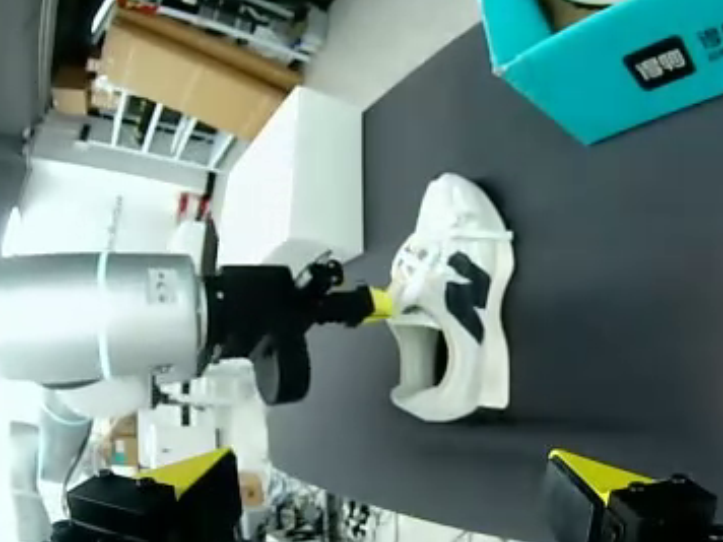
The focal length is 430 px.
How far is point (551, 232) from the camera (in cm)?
43.3
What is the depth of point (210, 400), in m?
3.326
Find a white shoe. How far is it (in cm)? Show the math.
Position in the image: (453, 268)
Edges: (446, 421), (454, 176)
Span in the image = √((454 - 446)² + (421 - 176)²) = 245 px
Real span ≈ 27.4 cm
Distance from the camera = focal length × real span / span in the image = 430 × 27.4 / 245 = 48.1 cm
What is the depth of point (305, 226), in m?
0.639
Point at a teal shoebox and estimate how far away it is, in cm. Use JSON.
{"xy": [683, 41], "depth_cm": 23.1}
